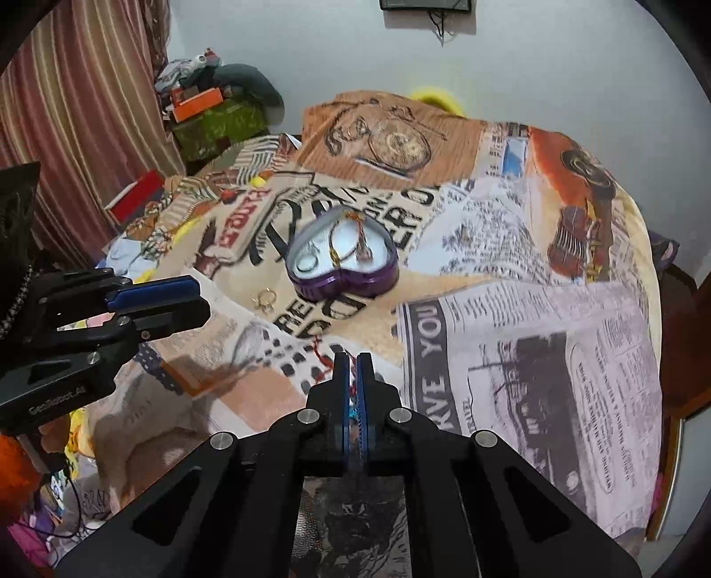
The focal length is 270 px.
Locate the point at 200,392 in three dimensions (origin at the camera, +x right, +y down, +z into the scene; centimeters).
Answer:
(-12.1, 8.2, 19.6)

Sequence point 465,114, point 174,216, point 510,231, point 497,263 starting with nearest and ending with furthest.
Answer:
point 497,263
point 510,231
point 174,216
point 465,114

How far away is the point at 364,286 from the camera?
241mm

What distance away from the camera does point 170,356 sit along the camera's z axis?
0.220 metres

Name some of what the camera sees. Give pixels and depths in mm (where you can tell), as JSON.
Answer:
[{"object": "green box", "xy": [213, 125], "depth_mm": 1157}, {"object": "striped curtain", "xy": [80, 111]}]

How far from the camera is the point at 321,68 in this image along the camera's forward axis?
109.7cm

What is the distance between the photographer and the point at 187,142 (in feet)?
4.224

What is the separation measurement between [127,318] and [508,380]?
0.228 meters

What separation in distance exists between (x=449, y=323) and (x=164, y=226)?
83.9cm

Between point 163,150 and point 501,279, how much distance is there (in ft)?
6.180

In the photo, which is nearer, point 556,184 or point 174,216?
point 556,184

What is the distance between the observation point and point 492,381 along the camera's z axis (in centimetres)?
15.9

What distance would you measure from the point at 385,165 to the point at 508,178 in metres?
0.231

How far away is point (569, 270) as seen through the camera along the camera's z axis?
231 millimetres

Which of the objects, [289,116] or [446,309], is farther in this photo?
[289,116]

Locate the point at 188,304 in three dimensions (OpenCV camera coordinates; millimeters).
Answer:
(-81, 5, 124)

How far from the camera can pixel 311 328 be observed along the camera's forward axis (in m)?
0.235

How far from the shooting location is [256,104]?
1.319 m
